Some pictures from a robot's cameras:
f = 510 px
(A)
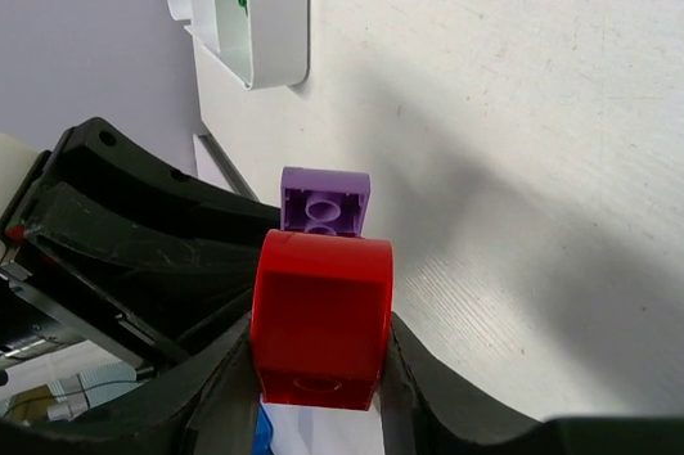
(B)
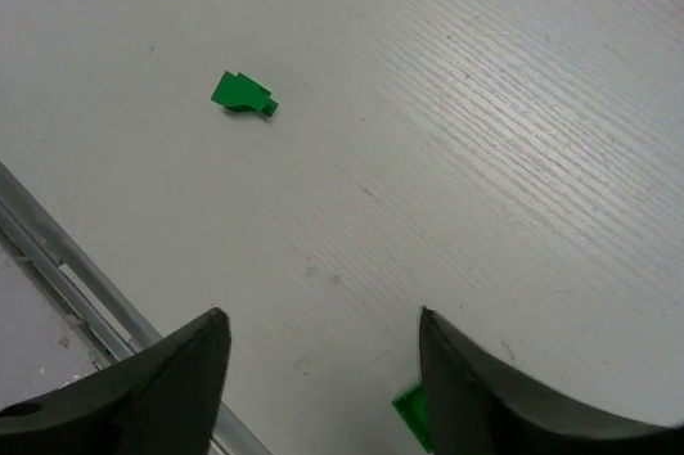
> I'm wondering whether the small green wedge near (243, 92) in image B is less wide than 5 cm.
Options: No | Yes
Yes
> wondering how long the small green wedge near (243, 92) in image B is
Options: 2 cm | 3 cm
3 cm
